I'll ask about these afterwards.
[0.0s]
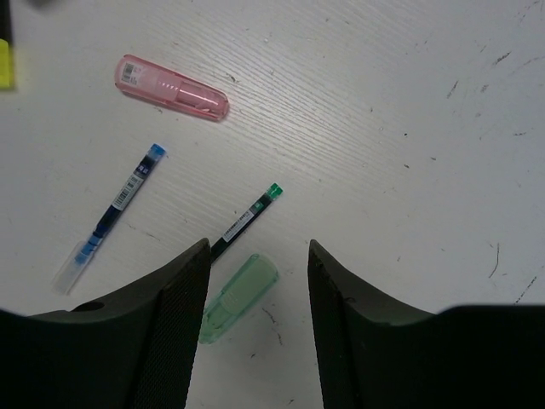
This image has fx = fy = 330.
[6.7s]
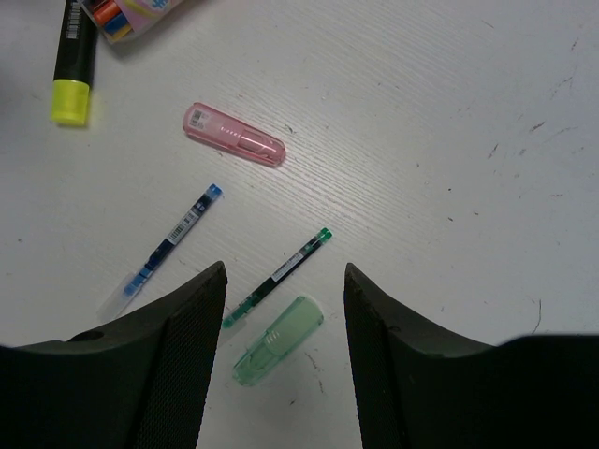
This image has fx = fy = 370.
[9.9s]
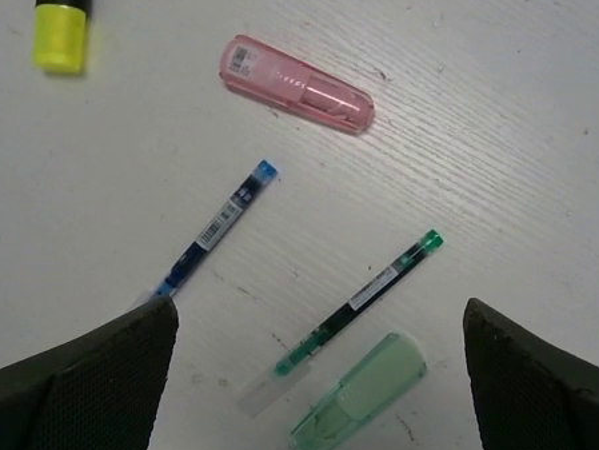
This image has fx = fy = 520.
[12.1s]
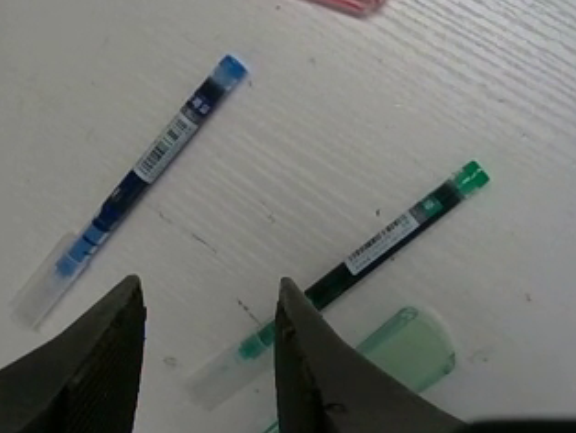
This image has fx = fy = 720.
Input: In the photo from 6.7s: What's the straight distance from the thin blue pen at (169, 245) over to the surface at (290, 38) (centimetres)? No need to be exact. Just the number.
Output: 20
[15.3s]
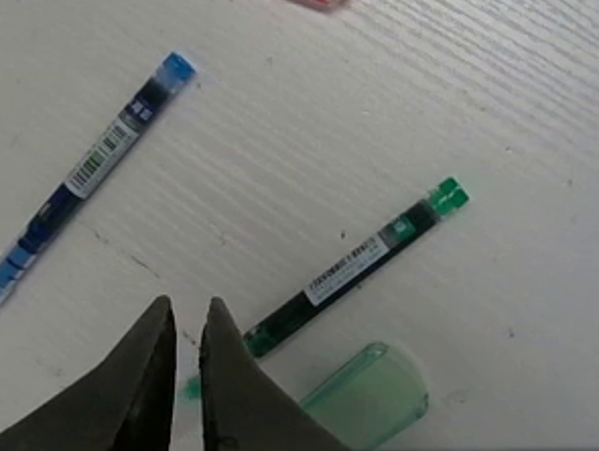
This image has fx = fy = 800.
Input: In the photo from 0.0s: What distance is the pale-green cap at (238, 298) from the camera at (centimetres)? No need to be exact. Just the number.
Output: 26
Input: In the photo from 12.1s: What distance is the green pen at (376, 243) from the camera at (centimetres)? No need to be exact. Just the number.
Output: 26
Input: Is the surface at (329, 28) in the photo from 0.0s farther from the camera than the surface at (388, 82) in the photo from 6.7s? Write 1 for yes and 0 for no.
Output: 0
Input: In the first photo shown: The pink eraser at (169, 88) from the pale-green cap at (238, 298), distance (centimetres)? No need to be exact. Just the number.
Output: 17
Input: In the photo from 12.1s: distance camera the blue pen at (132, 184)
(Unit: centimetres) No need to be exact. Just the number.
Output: 28
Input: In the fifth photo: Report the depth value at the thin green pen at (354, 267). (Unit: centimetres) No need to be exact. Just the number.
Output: 25
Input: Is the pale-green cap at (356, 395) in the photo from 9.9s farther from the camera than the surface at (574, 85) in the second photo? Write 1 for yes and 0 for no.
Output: 0
